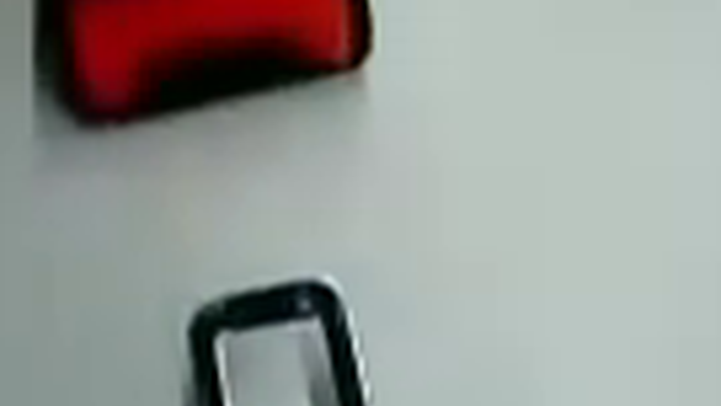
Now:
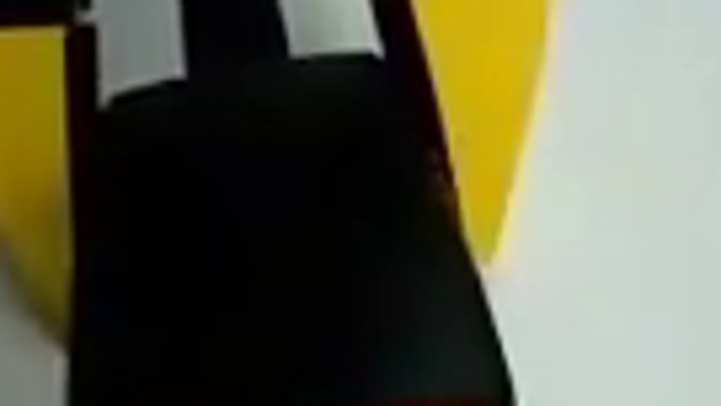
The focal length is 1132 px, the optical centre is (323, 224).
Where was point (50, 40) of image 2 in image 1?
out of view
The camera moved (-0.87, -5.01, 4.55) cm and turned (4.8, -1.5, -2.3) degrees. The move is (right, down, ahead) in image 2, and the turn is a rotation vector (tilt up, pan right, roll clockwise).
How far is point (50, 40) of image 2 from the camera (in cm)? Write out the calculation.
Match in image 1: out of view, so can't triangulate
Depth ≈ 14.4 cm
